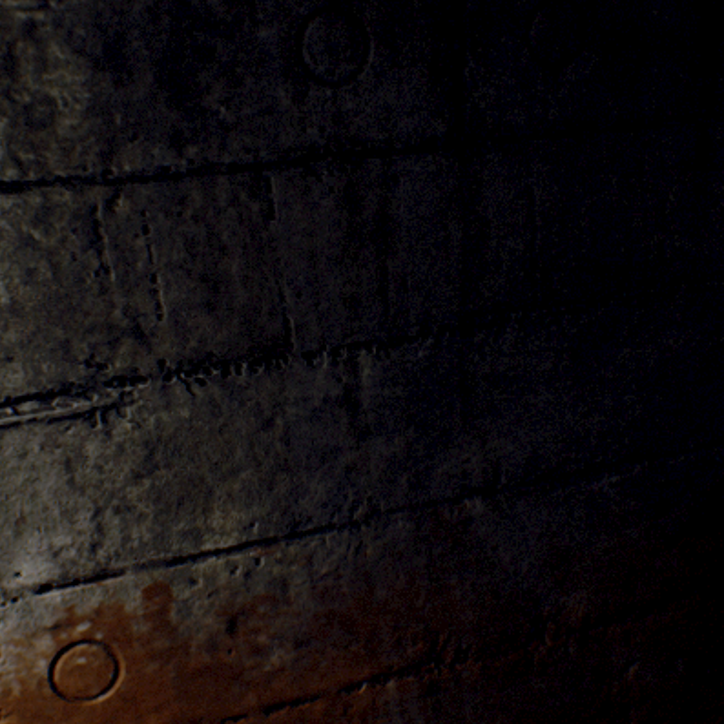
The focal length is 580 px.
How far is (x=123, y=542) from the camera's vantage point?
3.47ft

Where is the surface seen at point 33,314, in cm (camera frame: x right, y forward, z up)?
(-53, 93, 8)

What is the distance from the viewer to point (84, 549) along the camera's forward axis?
1.05 m

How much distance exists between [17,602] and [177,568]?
0.26m

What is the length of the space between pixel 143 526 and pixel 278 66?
31.8 inches

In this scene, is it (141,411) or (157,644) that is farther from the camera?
(157,644)

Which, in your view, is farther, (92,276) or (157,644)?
(157,644)

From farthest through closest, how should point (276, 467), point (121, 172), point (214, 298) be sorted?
1. point (276, 467)
2. point (214, 298)
3. point (121, 172)

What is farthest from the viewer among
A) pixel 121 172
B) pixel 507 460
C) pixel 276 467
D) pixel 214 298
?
pixel 507 460

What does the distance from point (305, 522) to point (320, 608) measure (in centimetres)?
18

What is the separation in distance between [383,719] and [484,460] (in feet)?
1.82

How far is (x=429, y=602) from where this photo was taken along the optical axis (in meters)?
1.21

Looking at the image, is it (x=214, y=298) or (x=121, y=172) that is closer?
(x=121, y=172)

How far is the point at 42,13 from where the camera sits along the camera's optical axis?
0.77m

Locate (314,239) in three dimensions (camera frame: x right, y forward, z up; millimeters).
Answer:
(-82, 981, 213)

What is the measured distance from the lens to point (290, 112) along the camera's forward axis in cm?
90

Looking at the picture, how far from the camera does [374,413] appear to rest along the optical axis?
1090mm

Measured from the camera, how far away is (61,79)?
0.81m

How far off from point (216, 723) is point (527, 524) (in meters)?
0.69

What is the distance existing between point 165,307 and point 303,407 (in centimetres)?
30

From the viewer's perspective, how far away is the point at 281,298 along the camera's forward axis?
39.4 inches

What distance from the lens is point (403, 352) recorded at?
107 centimetres

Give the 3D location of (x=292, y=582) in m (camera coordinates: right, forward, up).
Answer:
(-0.13, 1.14, -0.40)
